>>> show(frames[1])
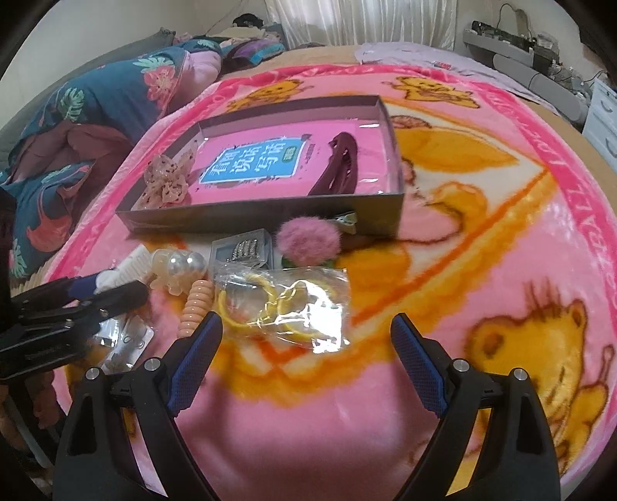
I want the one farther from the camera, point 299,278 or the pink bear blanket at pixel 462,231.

the pink bear blanket at pixel 462,231

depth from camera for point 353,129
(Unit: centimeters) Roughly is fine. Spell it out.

twenty-seven centimetres

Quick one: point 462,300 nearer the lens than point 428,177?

yep

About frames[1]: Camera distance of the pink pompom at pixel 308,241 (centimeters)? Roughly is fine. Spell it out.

fifteen centimetres

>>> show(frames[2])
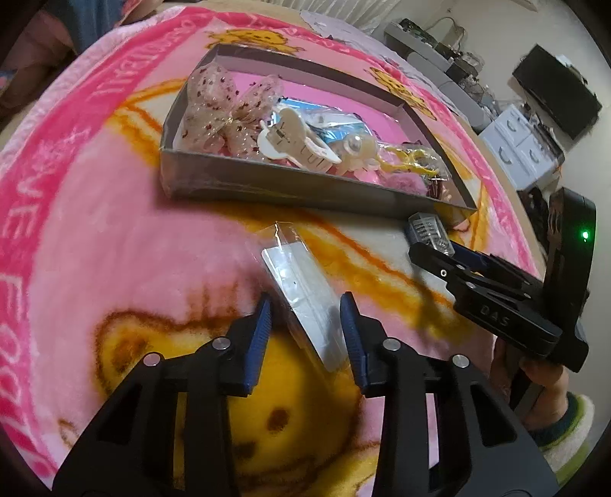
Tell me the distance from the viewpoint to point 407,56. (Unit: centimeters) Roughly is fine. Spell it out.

one hundred seventy-two centimetres

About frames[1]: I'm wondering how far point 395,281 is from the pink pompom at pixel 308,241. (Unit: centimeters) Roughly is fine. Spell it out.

six centimetres

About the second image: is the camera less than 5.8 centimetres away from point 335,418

nope

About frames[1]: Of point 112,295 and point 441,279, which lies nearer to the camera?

point 112,295

